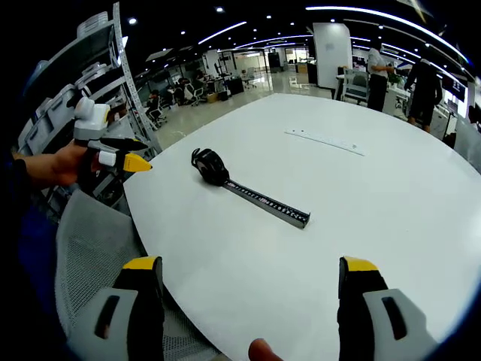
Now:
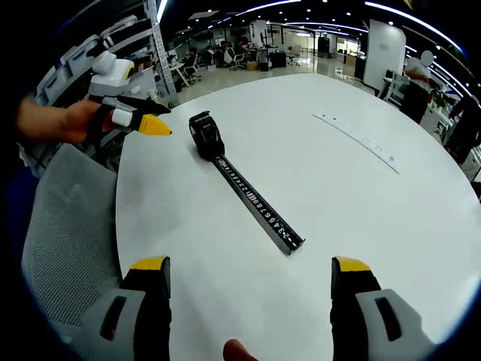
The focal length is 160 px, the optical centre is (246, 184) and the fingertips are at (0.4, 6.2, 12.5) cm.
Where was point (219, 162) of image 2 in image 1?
[228, 185]
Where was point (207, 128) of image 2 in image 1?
[215, 161]
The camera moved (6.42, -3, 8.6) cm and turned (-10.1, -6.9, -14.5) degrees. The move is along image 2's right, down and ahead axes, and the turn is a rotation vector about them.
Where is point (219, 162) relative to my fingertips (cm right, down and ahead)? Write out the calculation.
In image 1: (228, 185)
Lens distortion: small
With the camera's turn undone = (228, 185) rotated by (10.1, 6.9, 14.5) degrees = (251, 155)
Parallax in x = 251 - 219 = 32 px
Pixels from centre = 251 - 246 = 5 px
Depth = (focal length · move right - pixels from centre · move ahead) / parallax = (160 · 6.42 - 5 · 8.6) / 32 = (1027.2 - 43) / 32 = 984.2 / 32 = 30.8 cm
Right of the camera ≈ -5.4 cm
Down from the camera ≈ -4.5 cm
Offset = (right, down, depth) - fingertips = (-5.4, -4.5, 30.8) - (0.4, 6.2, 12.5) = (-5.8, -10.7, 18.3) cm
Would closing now pinch that exact spot? no
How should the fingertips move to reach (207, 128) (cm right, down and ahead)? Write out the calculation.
In image 1: (215, 161)
Lens distortion: small
With the camera's turn undone = (215, 161) rotated by (10.1, 6.9, 14.5) degrees = (244, 127)
Parallax in x = 244 - 207 = 37 px
Pixels from centre = 244 - 246 = -2 px
Depth = (focal length · move right - pixels from centre · move ahead) / parallax = (160 · 6.42 - (-2) · 8.6) / 37 = (1027.2 - (-17.2)) / 37 = 1044.4 / 37 = 28.2 cm
Right of the camera ≈ -7.4 cm
Down from the camera ≈ -10.5 cm
Offset = (right, down, depth) - fingertips = (-7.4, -10.5, 28.2) - (0.4, 6.2, 12.5) = (-7.8, -16.7, 15.7) cm
Would closing now pinch that exact spot? no
